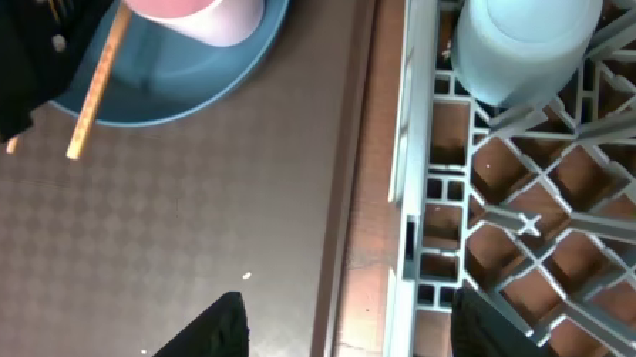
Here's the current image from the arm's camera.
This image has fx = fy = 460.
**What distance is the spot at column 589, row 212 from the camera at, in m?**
~0.265 meters

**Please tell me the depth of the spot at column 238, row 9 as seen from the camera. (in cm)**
~26.4 centimeters

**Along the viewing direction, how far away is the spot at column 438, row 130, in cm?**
~30.0 centimeters

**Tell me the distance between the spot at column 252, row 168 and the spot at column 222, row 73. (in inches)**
~2.7 inches

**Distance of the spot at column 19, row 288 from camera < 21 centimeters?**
no

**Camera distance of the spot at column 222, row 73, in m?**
~0.314 meters

